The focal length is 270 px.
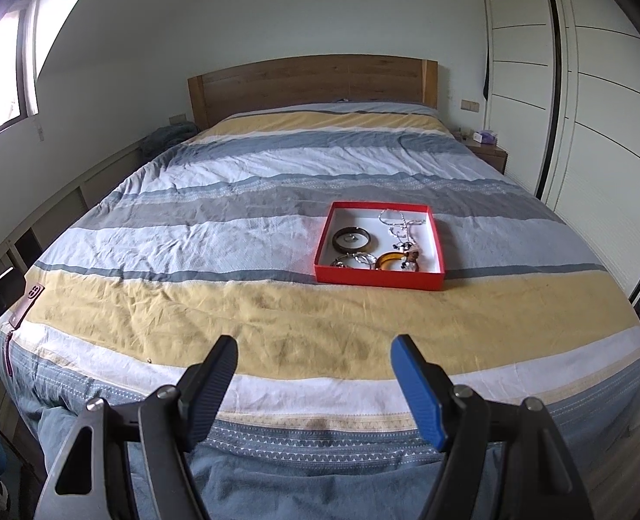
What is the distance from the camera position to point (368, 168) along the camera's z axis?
82.3 centimetres

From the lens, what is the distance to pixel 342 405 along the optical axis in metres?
0.258

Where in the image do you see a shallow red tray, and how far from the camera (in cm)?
[377,279], 40.2 cm

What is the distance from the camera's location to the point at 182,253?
0.500 meters

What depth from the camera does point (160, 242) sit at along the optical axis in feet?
1.798

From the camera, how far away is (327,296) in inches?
15.55

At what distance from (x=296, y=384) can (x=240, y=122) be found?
160.1cm

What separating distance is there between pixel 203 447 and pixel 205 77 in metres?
2.192

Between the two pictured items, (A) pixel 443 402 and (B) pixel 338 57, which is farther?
(B) pixel 338 57

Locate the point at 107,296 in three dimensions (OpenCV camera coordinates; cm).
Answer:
(-42.4, 6.9, 40.7)

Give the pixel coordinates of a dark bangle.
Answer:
[352, 240]

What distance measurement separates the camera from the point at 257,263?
1.508 feet

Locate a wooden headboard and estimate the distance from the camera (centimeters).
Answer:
(313, 78), 157.2 centimeters

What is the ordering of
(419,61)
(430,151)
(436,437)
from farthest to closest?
1. (419,61)
2. (430,151)
3. (436,437)

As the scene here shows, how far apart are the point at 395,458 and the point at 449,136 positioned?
1.534m

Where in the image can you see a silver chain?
(399, 220)

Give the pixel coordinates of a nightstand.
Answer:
(485, 153)

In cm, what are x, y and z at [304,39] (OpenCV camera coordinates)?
(-10.0, -156.0, 140.5)

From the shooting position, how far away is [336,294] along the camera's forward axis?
0.400 meters

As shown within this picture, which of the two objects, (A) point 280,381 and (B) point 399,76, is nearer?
(A) point 280,381

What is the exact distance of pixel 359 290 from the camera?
0.403 metres

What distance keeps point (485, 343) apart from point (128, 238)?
0.797m

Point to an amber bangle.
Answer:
(388,258)
